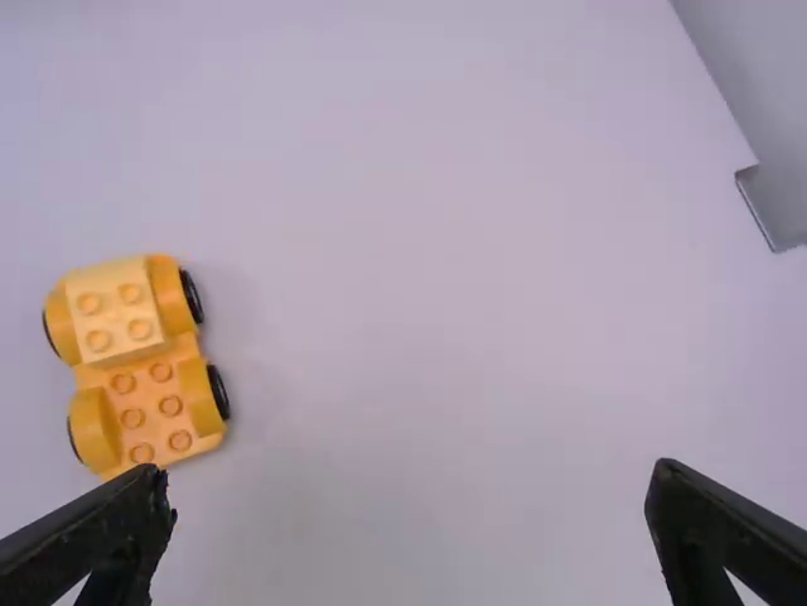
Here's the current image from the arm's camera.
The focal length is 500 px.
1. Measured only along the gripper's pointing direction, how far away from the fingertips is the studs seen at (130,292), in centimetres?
11.7 centimetres
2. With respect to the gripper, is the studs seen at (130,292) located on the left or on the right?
Left
